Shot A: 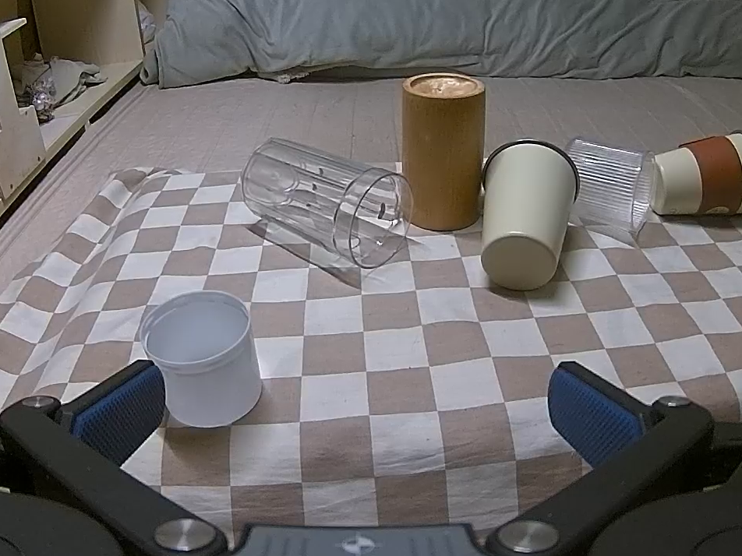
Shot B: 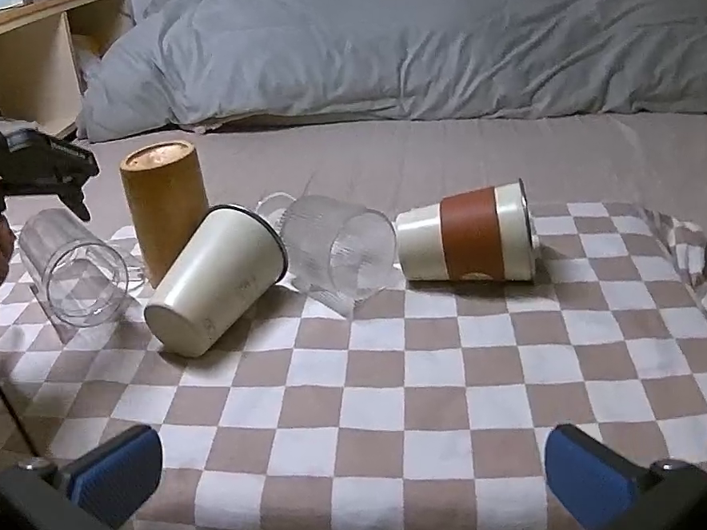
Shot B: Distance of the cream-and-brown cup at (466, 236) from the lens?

The cream-and-brown cup at (466, 236) sits about 439 mm away.

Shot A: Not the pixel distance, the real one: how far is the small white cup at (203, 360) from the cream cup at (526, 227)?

I'd say 232 mm.

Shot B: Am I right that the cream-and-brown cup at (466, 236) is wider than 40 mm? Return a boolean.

true

